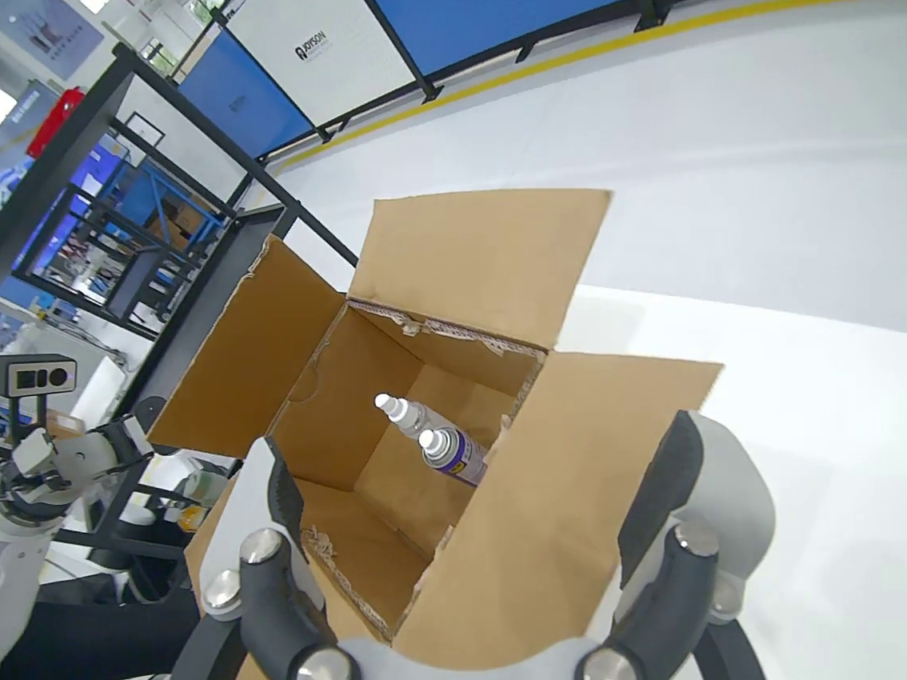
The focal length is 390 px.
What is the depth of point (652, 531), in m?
0.083
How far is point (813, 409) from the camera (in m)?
0.308
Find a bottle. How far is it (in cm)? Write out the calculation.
Location: (449, 452)
Edges: (442, 473), (463, 432)
Span in pixels = sqrt((463 - 442)^2 + (473 - 432)^2) = 46 px
True span ≈ 4.3 cm
Distance from the camera = focal length * true span / span in pixels = 390 * 4.3 / 46 = 36.5 cm
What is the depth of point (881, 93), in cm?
95.9
